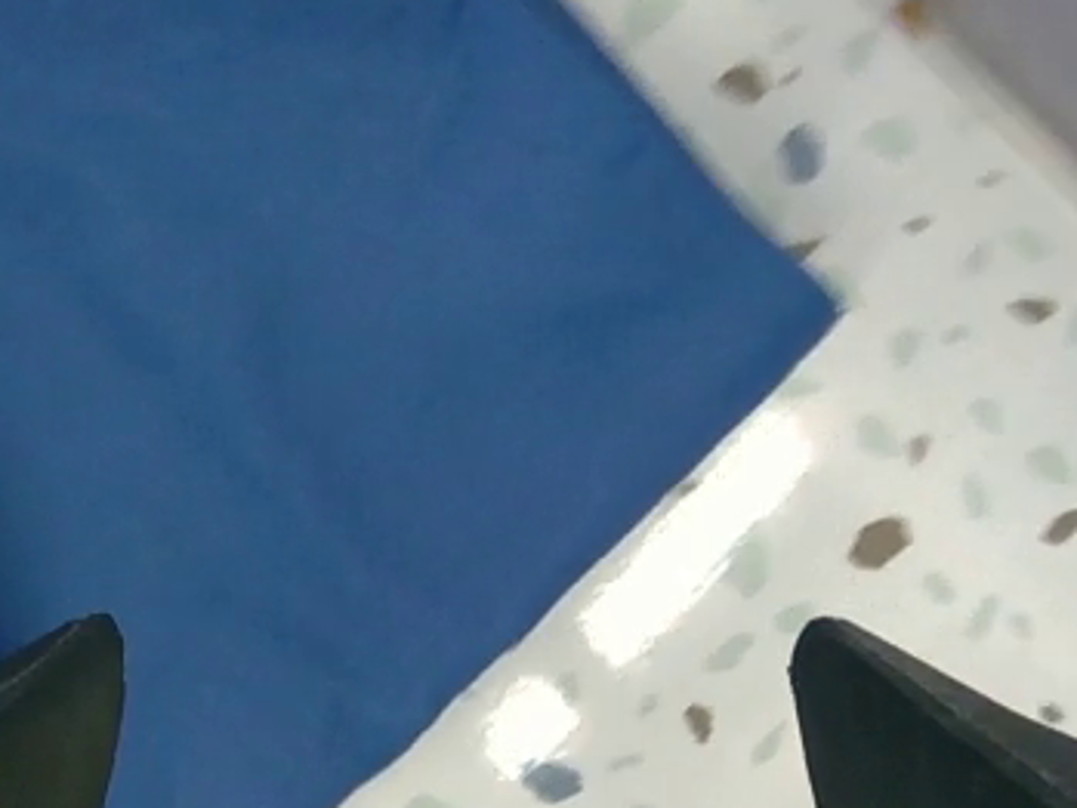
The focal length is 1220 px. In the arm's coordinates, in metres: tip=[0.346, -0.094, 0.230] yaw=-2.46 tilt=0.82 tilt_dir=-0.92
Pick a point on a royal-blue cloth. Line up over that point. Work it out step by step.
Royal-blue cloth: pixel (44, 189)
Spot straight below the gripper: (446, 527)
Gap right in the picture ≈ -0.110 m
Gap up in the picture ≈ 0.093 m
Picture right, in the arm's axes = (cos(yaw), sin(yaw)) = (cos(-2.46), sin(-2.46)) = (-0.777, -0.630)
Picture up, in the arm's axes = (-sin(yaw), cos(yaw)) = (0.630, -0.777)
Move = gap right × picture right + gap up × picture up = -0.110 × (-0.777, -0.630) + 0.093 × (0.630, -0.777) = (0.144, -0.003) m
Goal = tip + move = (0.346, -0.094) + (0.144, -0.003) = (0.490, -0.097) m
Length of the move = √(0.144² + (-0.003)²) = 0.144 m
Lined up already (within 0.02 m)? 0.144 ≥ 0.02, so no
